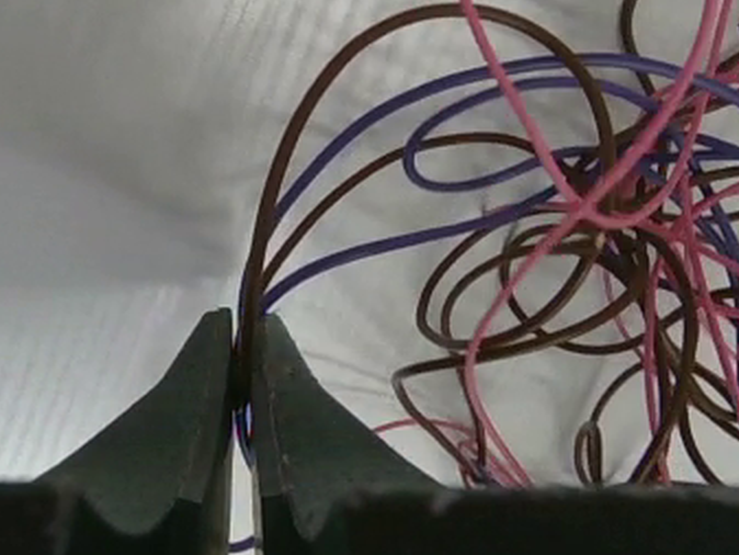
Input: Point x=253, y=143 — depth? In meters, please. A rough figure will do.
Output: 0.15 m, roughly.
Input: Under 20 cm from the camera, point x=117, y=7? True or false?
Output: true
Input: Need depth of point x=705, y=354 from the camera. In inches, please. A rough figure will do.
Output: 8 in or so.
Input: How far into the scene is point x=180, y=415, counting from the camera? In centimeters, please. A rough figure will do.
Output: Estimated at 9 cm.
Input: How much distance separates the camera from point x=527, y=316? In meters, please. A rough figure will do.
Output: I'd estimate 0.18 m.
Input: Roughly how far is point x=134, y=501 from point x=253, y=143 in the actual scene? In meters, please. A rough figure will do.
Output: 0.09 m
